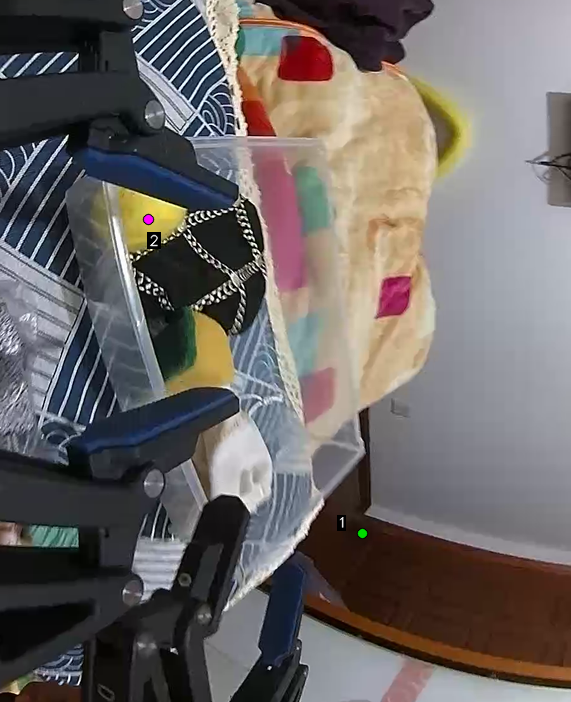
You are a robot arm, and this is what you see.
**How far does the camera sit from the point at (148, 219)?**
0.162 m.

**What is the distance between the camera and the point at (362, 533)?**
Maybe 2.210 m.

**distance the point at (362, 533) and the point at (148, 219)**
It comes to 2.429 m.

